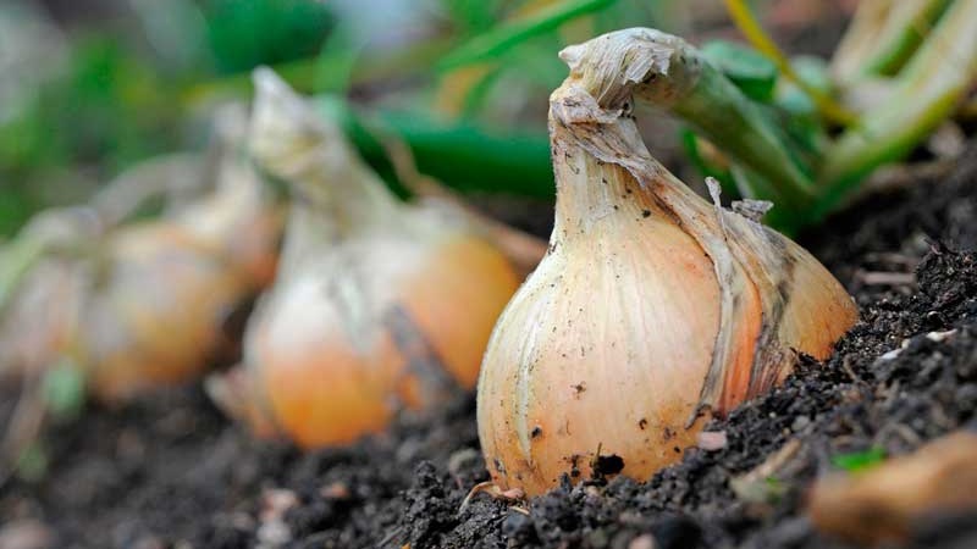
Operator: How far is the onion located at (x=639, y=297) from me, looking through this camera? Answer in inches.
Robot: ~13 inches
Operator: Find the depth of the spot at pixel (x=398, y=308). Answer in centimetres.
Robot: ~46 centimetres
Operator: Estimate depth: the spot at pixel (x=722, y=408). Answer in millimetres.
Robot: ~336 millimetres
